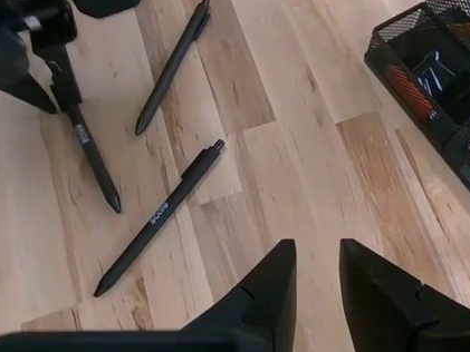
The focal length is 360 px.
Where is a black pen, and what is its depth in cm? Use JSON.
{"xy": [203, 162], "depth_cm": 27.8}
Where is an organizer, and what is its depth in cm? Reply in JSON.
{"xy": [453, 94], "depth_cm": 28.3}
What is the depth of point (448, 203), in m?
0.276
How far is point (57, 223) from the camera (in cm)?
26.9
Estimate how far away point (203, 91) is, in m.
0.304
